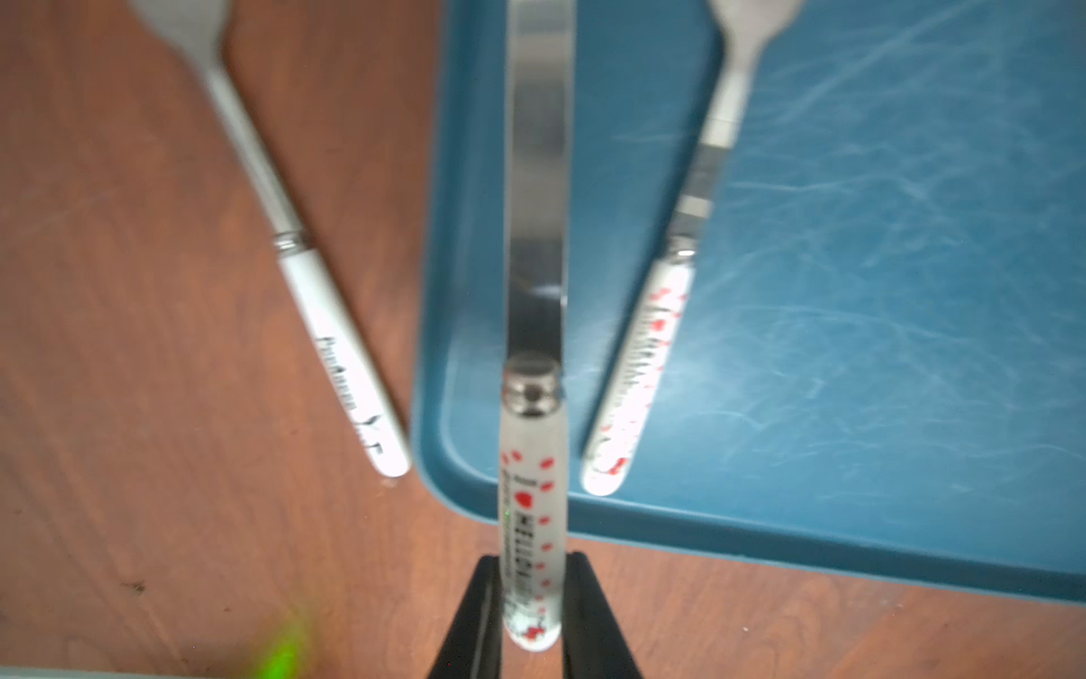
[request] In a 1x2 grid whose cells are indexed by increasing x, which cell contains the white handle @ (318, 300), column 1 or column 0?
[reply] Column 0
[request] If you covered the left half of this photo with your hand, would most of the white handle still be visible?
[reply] No
